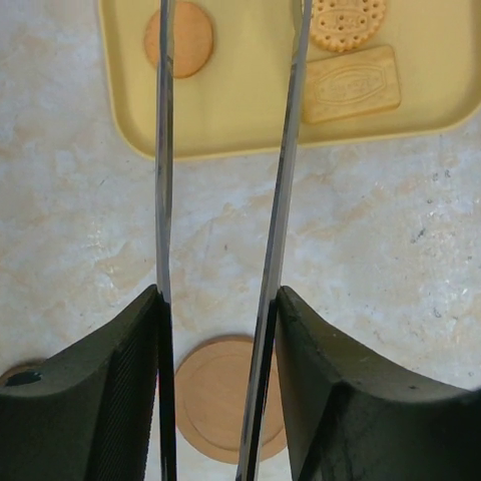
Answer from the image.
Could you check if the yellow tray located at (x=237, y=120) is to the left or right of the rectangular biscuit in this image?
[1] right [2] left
[2]

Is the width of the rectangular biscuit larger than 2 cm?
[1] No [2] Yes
[2]

